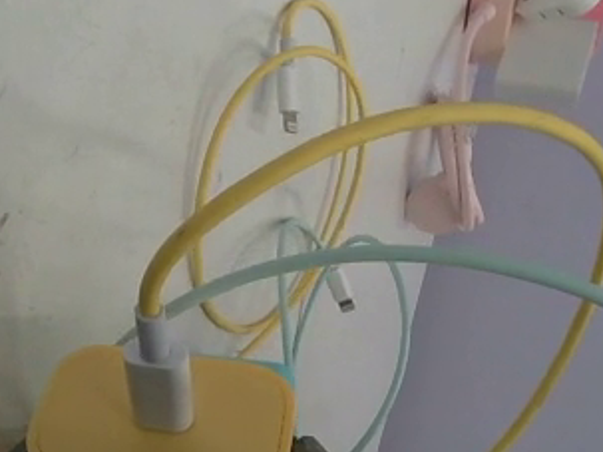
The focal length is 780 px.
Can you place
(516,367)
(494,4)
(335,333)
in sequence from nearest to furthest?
(335,333), (494,4), (516,367)

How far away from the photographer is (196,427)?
12.1 centimetres

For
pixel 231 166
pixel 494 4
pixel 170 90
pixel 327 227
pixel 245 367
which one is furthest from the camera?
pixel 494 4

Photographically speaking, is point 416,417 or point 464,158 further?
point 416,417

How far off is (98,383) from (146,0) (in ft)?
0.331

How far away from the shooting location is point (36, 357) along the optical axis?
0.565 feet

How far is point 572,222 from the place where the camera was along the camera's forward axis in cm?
71.3

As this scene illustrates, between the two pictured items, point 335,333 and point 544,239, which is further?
point 544,239

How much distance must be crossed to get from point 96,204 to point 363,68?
0.209m

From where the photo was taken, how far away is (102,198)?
0.611ft

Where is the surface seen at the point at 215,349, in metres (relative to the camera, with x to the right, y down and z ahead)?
(-0.031, 0.044, 0.275)

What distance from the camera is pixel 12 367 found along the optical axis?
0.540ft

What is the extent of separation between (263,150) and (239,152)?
0.020 m

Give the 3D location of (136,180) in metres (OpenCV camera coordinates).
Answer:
(-0.043, -0.012, 0.200)

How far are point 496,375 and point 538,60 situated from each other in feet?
0.943

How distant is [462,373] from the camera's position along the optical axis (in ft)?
2.380

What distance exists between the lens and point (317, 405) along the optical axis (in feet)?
1.446

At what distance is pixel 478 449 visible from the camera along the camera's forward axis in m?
0.715

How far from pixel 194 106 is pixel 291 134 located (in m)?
0.083

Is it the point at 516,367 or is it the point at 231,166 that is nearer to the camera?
the point at 231,166

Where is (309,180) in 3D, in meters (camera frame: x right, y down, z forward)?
(0.003, -0.018, 0.329)

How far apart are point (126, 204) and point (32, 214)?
0.123 ft

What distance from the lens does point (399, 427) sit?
0.735 meters
